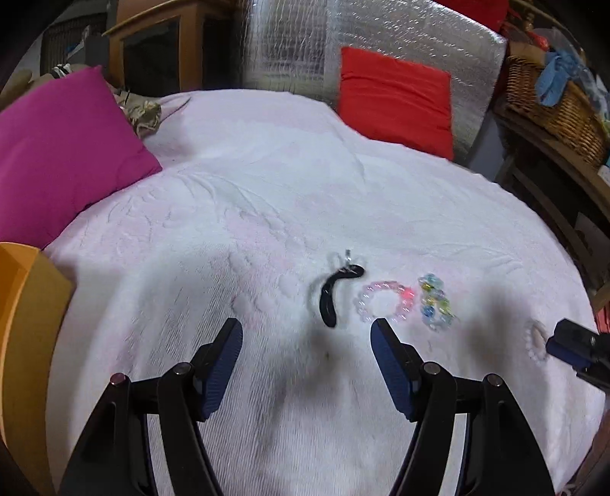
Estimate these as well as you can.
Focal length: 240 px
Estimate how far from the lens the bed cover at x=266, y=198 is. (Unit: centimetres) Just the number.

27.0

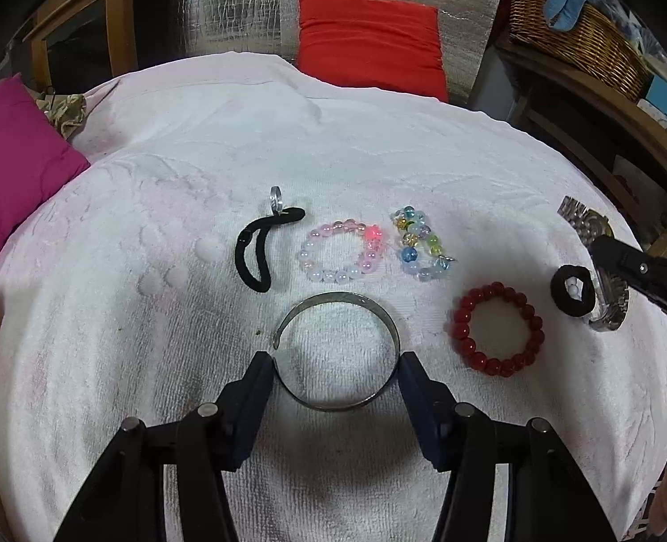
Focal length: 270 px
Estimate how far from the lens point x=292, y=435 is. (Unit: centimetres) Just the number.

10.0

